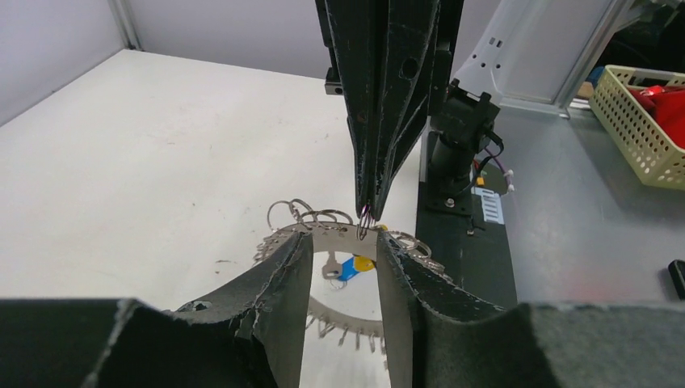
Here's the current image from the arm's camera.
Q: Is the point at (376,158) or the cream basket at pixel (638,121) the nearer one?
A: point at (376,158)
Q: Judging from the image, how far is the point at (313,335) from the point at (376,158) (cm)? Just the number.
A: 25.4
Q: What's the straight distance from the cream basket at pixel (638,121) over to the point at (388,139) (cm)? Just the number.
A: 68.6
Q: Please report the distance between the lens and the point at (566,15). I need it in cm. Just the number.
A: 63.4
Q: Do you think the point at (388,139) or the point at (256,123) is closer to the camera?
A: point at (388,139)
